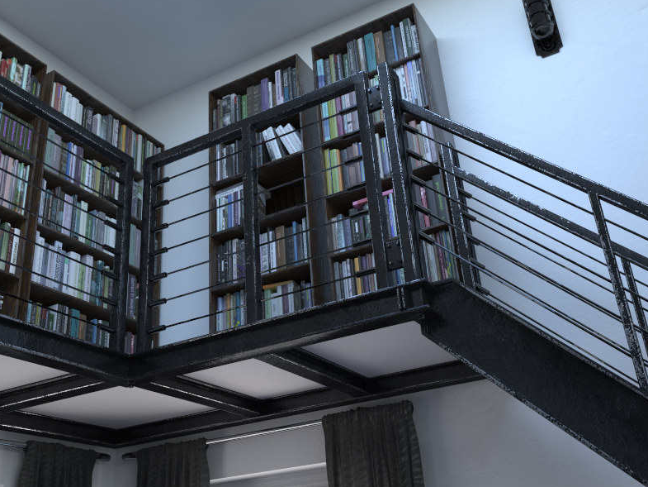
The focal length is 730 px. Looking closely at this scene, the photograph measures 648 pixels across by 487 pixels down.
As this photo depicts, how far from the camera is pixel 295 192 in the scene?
12.3ft

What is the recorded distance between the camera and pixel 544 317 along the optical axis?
2.92 meters

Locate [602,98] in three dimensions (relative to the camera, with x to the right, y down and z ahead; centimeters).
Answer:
(118, -61, 311)

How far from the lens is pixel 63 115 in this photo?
8.77ft

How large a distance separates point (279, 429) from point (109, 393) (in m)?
0.75

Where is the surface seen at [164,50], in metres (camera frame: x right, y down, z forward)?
(-0.91, -1.10, 4.13)

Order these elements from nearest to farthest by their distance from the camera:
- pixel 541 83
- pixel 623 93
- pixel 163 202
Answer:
pixel 163 202 < pixel 623 93 < pixel 541 83

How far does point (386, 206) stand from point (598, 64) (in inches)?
43.3

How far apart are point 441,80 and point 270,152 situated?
89 centimetres

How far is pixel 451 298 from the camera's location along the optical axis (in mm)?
2207

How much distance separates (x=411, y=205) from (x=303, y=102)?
61 cm

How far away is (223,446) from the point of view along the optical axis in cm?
344

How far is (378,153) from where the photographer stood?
3.24m

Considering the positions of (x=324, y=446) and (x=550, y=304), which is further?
(x=324, y=446)

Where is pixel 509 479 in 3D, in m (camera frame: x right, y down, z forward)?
(0.69, 0.88, 2.77)

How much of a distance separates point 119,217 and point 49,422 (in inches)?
45.5

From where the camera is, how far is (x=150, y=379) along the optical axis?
2.61 metres

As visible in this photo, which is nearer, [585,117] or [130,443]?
[585,117]

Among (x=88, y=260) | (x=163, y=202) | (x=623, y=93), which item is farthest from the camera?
(x=88, y=260)

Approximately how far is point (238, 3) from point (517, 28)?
145 cm

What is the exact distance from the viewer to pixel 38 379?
2.79m

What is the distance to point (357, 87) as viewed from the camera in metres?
2.56
